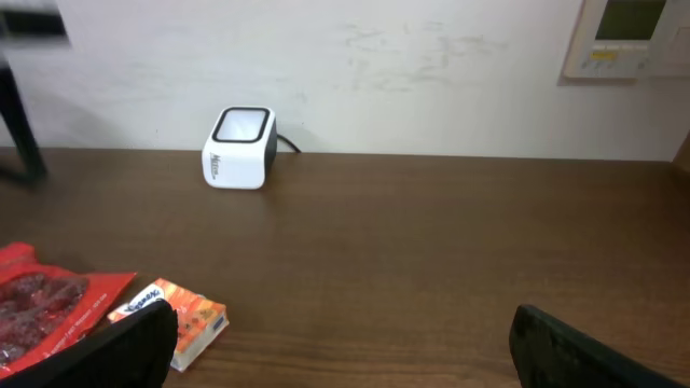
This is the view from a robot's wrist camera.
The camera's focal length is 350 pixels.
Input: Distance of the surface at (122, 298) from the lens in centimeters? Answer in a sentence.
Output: Relative to the camera, the surface at (122, 298) sits at a depth of 32.4 centimeters.
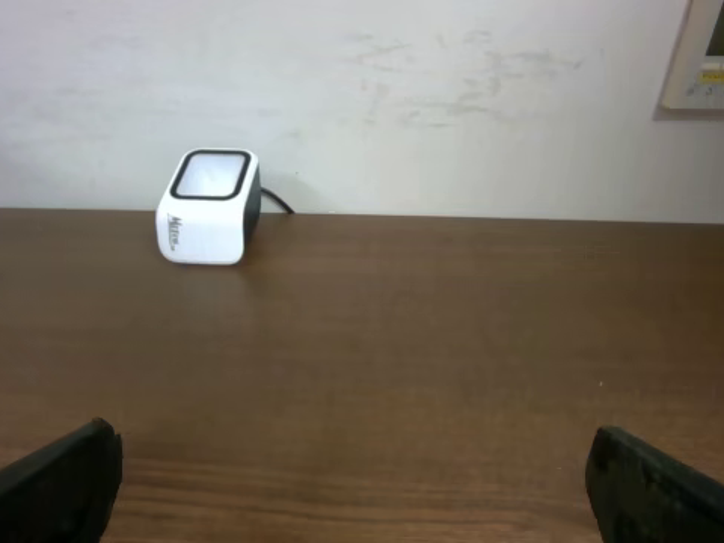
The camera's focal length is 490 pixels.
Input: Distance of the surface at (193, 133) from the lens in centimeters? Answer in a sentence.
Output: Relative to the camera, the surface at (193, 133) sits at a depth of 58.7 centimeters.
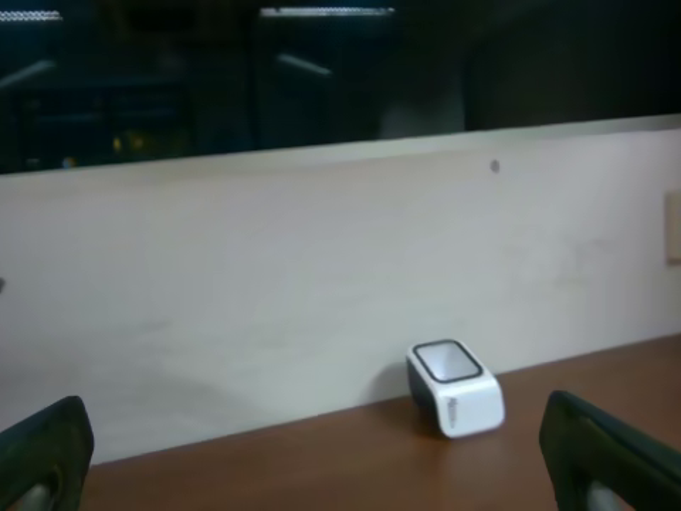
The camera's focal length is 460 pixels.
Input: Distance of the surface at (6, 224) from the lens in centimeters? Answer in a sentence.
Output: Relative to the camera, the surface at (6, 224) sits at a depth of 54.2 centimeters.
